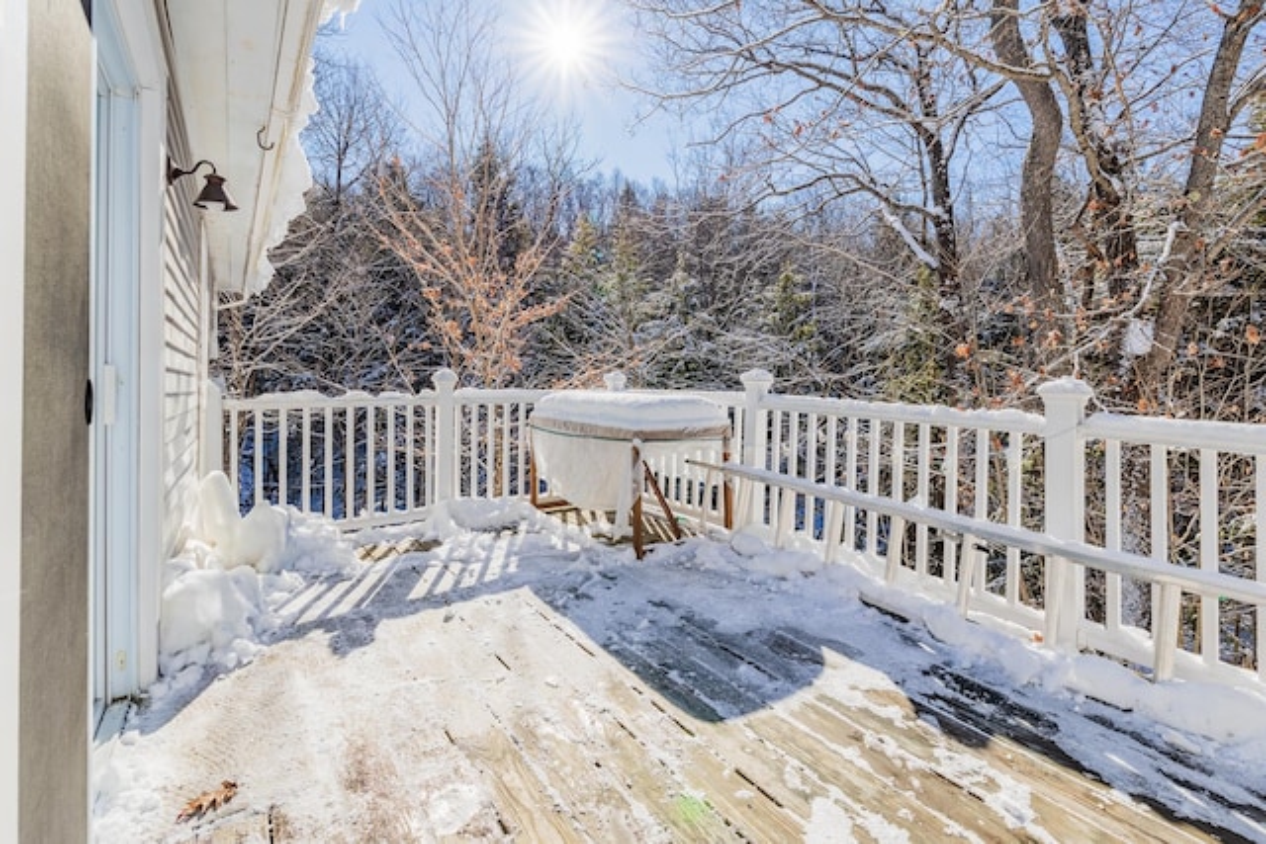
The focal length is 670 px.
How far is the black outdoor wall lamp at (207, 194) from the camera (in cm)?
305.5
